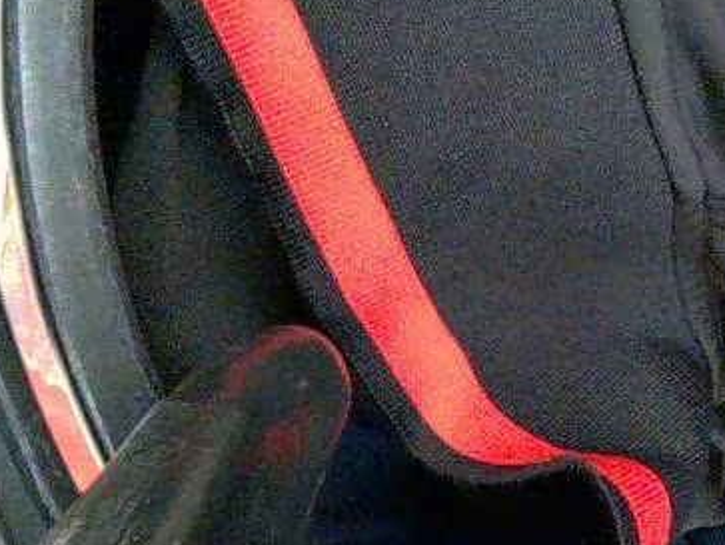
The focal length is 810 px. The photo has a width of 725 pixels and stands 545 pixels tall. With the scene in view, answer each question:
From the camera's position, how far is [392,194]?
0.13 m

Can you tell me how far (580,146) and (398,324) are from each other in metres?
0.04

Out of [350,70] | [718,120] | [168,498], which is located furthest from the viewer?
[718,120]

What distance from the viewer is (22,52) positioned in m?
0.13

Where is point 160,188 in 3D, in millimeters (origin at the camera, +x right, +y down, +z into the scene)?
(-31, -13, 134)

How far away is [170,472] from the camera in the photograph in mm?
68

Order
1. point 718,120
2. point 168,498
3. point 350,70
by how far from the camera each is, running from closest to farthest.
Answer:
point 168,498, point 350,70, point 718,120

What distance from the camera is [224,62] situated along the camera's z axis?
0.13m

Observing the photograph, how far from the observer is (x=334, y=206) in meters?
0.13

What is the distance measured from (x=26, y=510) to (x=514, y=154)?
9.4 cm

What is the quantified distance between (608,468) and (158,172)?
0.09 m

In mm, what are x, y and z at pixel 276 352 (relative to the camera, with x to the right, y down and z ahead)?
(-10, 9, 95)

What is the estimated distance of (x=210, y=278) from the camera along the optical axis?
5.27 inches

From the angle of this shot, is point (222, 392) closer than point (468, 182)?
Yes

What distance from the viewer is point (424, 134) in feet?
0.43

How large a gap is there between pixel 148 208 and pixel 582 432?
0.273 feet

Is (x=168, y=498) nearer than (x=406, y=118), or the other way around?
(x=168, y=498)

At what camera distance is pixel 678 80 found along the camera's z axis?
0.491 feet

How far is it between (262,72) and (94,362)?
0.05 m

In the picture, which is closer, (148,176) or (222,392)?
(222,392)

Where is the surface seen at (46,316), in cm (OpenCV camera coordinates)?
(-4.6, 0.7, 12.5)

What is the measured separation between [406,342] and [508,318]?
0.02 metres

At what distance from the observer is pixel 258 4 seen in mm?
124
